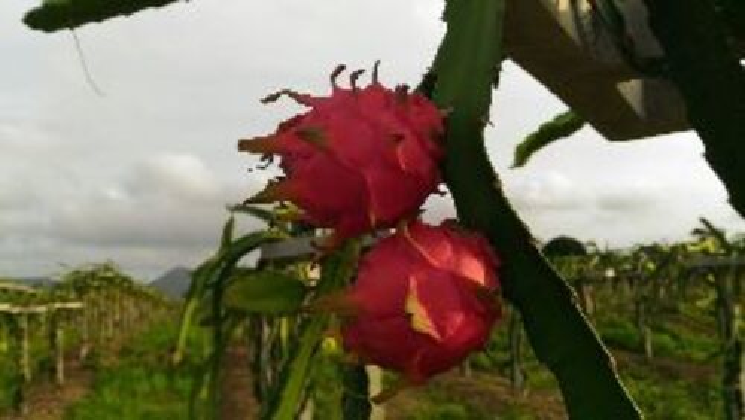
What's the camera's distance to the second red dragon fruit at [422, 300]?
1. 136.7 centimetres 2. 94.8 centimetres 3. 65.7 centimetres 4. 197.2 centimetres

2. 94.8 centimetres

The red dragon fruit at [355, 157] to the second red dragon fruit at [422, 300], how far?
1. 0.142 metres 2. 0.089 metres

2. 0.089 metres

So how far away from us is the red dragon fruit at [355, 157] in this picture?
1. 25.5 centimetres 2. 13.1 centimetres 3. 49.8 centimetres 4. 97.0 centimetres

4. 97.0 centimetres

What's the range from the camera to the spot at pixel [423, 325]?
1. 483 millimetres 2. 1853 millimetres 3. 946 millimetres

3. 946 millimetres

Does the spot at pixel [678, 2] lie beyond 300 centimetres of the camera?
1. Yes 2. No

2. No

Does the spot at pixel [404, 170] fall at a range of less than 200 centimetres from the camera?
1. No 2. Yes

2. Yes

